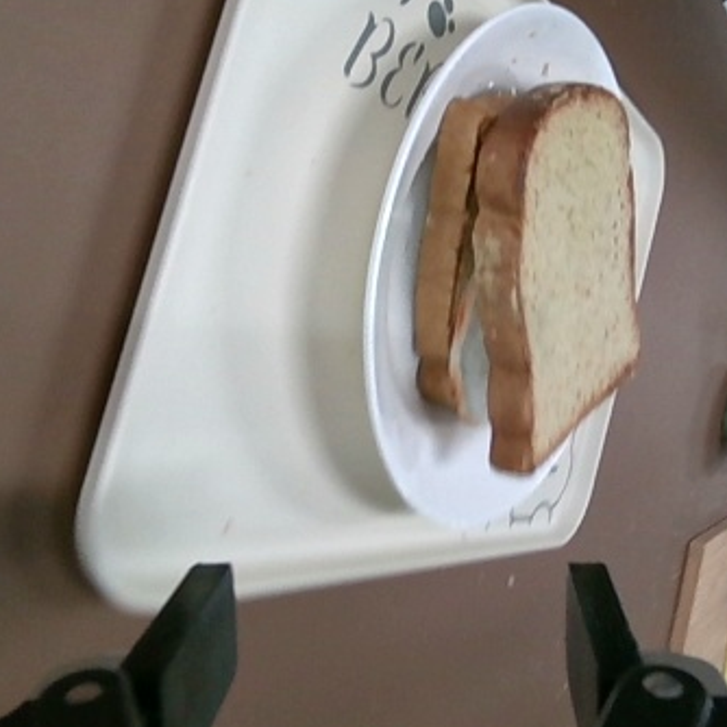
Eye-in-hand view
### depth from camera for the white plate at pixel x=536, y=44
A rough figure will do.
About 375 mm

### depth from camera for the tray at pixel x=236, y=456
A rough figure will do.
About 289 mm

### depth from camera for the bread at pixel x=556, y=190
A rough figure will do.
About 331 mm

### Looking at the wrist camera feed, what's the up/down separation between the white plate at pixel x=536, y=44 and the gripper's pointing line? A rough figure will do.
Up by 148 mm

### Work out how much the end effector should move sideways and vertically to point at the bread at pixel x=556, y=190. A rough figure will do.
Right by 50 mm / up by 83 mm

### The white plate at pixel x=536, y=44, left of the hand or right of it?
Right

